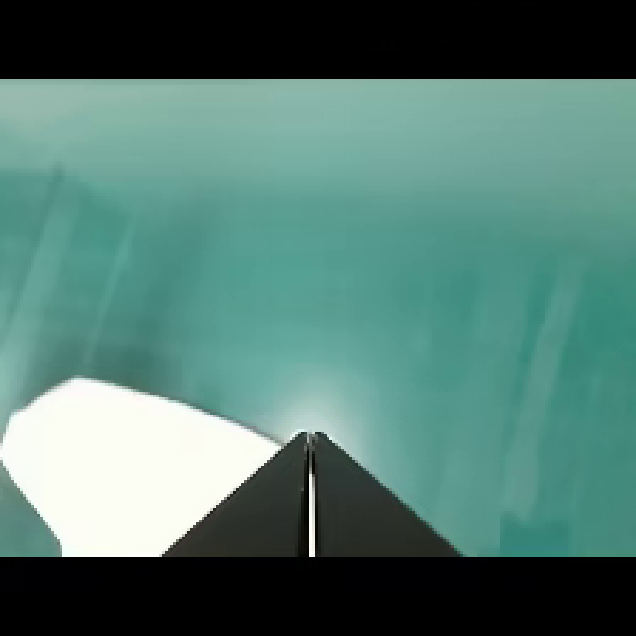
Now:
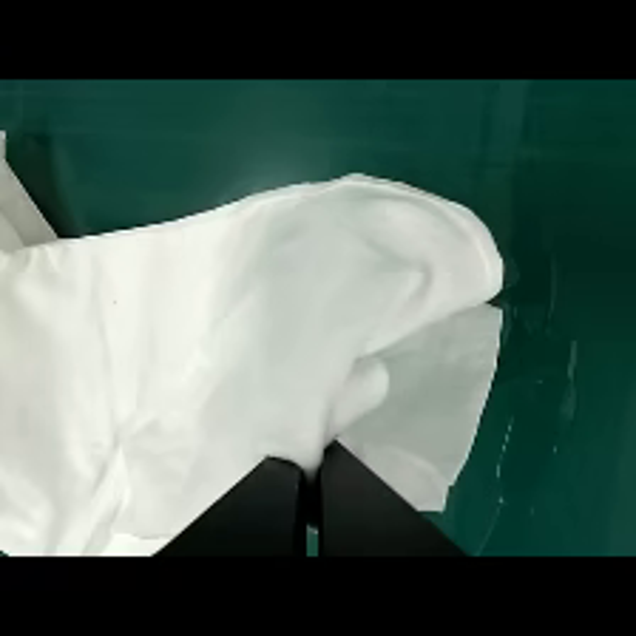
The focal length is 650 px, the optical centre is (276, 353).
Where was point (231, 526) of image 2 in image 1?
on the gripper
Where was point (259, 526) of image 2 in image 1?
on the gripper
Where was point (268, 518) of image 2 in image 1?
on the gripper
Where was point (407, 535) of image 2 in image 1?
on the gripper
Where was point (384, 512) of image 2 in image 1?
on the gripper
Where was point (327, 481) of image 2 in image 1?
on the gripper
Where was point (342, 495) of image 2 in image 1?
on the gripper
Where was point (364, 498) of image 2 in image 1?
on the gripper
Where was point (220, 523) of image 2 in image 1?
on the gripper
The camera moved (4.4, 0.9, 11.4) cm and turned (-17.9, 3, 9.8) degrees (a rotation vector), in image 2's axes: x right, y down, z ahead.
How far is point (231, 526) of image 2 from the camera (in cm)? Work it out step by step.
Match in image 1: it moves with the camera, so can't triangulate
Depth ≈ 11.3 cm
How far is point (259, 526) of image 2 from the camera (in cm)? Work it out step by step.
Match in image 1: it moves with the camera, so can't triangulate
Depth ≈ 11.3 cm
